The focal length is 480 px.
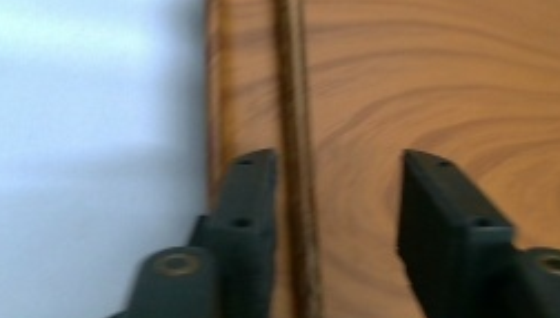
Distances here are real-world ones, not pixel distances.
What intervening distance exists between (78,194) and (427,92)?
10.3 centimetres

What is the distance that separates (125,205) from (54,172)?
1.6 centimetres

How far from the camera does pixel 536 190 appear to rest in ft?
0.51

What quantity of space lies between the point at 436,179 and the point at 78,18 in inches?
3.44

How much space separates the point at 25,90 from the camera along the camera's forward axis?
0.11m

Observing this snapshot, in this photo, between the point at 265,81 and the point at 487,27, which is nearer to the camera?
the point at 265,81

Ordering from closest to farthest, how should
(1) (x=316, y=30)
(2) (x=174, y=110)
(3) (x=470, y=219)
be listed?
(3) (x=470, y=219) → (2) (x=174, y=110) → (1) (x=316, y=30)

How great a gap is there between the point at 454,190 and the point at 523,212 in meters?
0.08

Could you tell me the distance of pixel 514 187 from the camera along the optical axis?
152mm

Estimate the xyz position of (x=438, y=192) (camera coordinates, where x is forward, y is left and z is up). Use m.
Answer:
(0.085, -0.029, -0.006)

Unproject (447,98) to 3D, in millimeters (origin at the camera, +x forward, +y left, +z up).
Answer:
(151, -53, 19)

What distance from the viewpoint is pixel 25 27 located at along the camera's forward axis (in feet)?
0.36

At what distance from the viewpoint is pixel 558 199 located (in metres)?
0.16

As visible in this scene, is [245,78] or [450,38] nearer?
[245,78]

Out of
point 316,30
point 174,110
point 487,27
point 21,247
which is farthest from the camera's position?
point 487,27

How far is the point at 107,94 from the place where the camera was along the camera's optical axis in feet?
0.37

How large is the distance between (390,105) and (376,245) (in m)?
0.04

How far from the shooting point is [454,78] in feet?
0.51

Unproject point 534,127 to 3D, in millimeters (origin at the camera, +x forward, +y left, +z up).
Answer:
(163, -88, 11)

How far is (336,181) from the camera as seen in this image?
5.07 inches

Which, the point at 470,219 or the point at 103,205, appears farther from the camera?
the point at 103,205

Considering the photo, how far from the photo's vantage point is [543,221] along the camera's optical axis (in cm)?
15.3

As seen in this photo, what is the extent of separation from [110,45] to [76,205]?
38 millimetres
